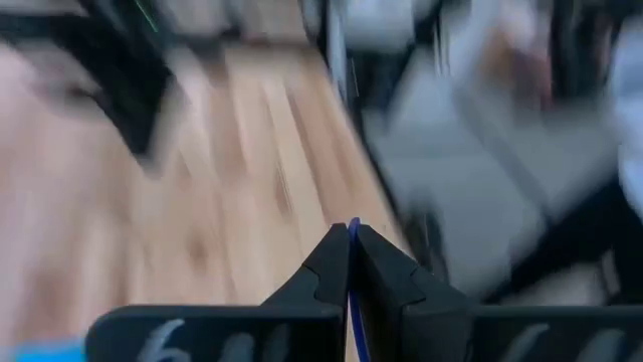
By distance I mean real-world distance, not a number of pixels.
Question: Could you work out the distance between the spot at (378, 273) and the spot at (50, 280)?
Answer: 36.3 cm.

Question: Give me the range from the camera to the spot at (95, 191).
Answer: 37.2 cm.

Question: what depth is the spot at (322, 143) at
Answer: 50.4 cm.

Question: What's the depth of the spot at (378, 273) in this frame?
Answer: 7.3 cm.

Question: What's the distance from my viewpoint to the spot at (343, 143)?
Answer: 51.5 cm.

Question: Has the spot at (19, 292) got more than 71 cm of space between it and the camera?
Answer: Nope.

